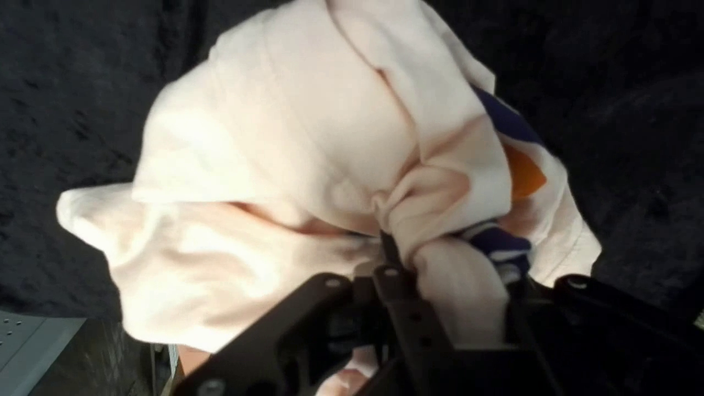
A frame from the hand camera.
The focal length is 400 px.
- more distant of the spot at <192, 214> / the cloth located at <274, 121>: the spot at <192, 214>
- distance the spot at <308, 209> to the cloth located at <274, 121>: 0.034 m
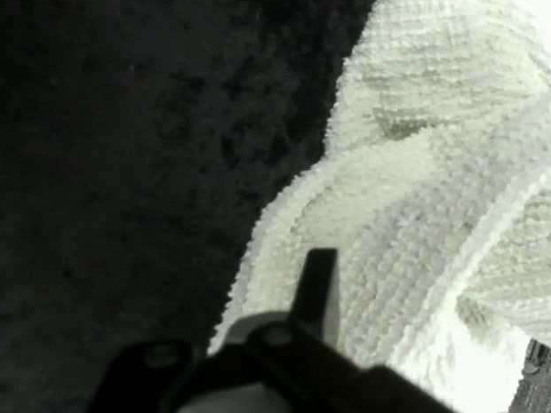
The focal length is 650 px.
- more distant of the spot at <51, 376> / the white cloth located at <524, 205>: the spot at <51, 376>
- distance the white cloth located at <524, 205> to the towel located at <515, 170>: 0.012 m
